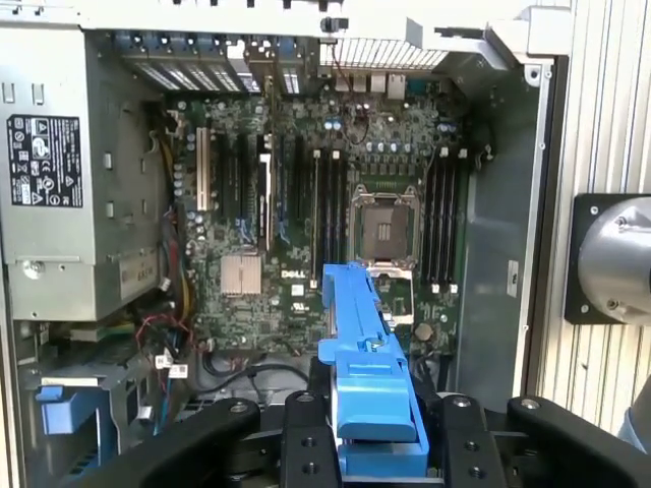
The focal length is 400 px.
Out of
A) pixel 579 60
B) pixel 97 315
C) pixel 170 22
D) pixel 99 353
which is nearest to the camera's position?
pixel 170 22

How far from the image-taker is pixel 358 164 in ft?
1.44

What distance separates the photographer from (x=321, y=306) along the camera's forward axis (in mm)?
463

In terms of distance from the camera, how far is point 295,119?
434mm

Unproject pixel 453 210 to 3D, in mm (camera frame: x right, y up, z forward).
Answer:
(144, 44, 451)

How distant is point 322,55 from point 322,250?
20.1 cm

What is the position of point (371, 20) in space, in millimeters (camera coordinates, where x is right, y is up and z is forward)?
(33, 160, 280)

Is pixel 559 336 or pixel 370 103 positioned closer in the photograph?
pixel 370 103

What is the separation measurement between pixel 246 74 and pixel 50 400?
0.32 metres

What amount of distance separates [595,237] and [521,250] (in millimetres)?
207

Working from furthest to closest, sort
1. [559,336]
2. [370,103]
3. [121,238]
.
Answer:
[559,336]
[370,103]
[121,238]

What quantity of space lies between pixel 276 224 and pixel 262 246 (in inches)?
2.64

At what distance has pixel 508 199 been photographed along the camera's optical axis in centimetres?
36.2

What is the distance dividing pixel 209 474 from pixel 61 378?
0.953ft

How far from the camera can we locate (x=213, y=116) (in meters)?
0.43

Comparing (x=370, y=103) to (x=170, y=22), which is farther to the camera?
(x=370, y=103)

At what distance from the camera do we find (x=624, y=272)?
43.8 cm

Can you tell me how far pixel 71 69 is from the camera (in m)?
0.28

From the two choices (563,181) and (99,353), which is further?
(563,181)

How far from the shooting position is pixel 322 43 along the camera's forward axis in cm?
29.4

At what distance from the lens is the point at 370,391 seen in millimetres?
113

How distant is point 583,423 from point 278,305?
0.38 m

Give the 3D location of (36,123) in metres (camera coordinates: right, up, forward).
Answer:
(-0.207, 0.090, 0.285)
